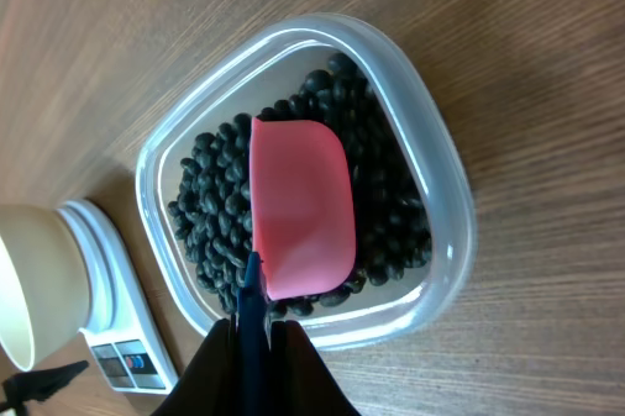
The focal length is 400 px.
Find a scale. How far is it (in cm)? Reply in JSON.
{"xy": [120, 331], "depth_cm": 40.4}
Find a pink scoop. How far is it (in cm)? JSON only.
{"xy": [302, 189], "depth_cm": 14.3}
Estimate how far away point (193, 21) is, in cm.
26.7
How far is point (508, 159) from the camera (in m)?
0.162
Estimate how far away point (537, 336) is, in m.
0.170
